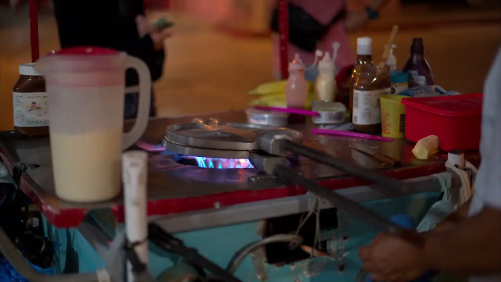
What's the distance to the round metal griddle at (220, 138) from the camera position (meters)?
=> Its depth is about 1.681 m.
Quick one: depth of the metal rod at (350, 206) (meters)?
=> The metal rod at (350, 206) sits about 1.363 m away.
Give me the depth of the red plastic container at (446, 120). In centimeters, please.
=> I'd say 171.9 cm.
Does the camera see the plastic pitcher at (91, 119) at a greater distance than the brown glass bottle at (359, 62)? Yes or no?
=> no
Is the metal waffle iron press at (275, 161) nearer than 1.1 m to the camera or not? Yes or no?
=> no
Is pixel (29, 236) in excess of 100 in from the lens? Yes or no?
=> no
